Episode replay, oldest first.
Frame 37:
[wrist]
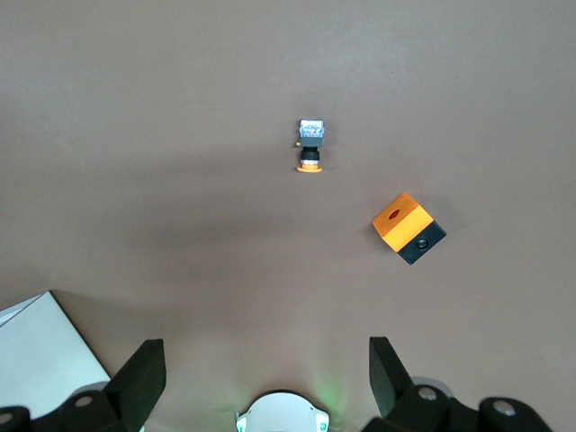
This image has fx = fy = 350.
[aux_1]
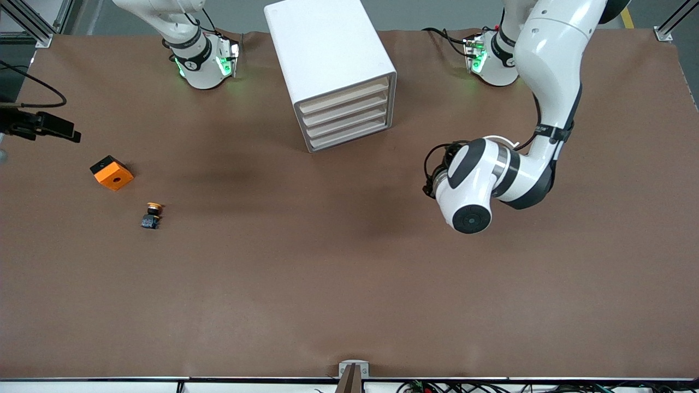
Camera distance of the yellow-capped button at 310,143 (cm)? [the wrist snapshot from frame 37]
51.0 cm.
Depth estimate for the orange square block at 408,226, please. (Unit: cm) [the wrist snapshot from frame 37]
50.0 cm.
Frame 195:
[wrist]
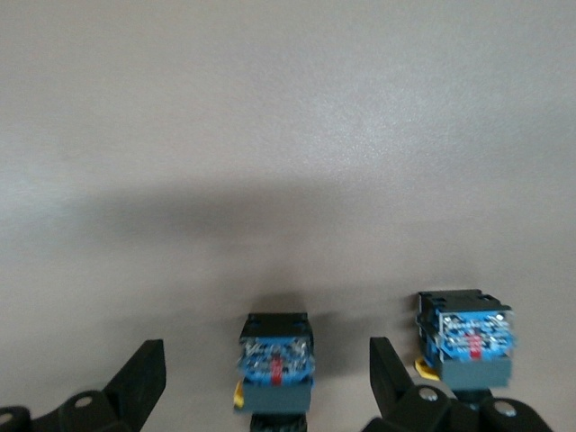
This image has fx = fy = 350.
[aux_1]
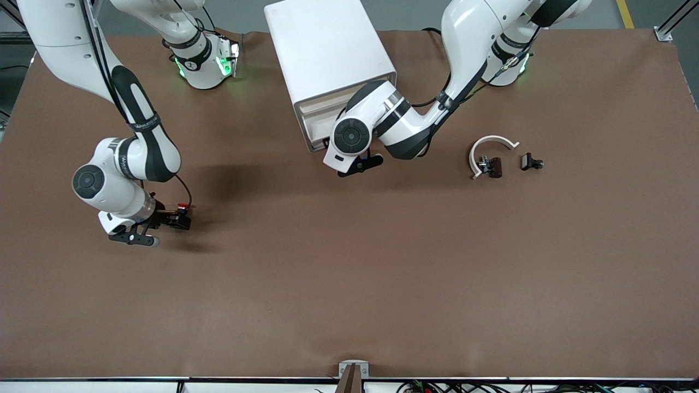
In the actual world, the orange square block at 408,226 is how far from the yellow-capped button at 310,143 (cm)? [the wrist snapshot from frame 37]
18.5 cm.
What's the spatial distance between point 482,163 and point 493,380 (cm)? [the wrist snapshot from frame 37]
44.1 cm.
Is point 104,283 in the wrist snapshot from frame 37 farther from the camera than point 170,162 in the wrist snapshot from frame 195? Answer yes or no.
Yes.
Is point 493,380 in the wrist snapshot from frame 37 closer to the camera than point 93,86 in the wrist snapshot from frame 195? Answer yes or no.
No.
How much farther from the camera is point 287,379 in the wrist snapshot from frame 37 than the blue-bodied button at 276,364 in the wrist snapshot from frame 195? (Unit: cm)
53.0 cm.
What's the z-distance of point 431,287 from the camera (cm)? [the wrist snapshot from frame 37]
61.7 cm.
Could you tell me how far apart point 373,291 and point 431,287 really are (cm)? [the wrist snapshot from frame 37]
10.4 cm.
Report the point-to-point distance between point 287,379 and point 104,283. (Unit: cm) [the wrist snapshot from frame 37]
39.1 cm.
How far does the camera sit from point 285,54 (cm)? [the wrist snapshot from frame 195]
16.5 cm.
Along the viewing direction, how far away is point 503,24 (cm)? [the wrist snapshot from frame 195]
16.1 cm.
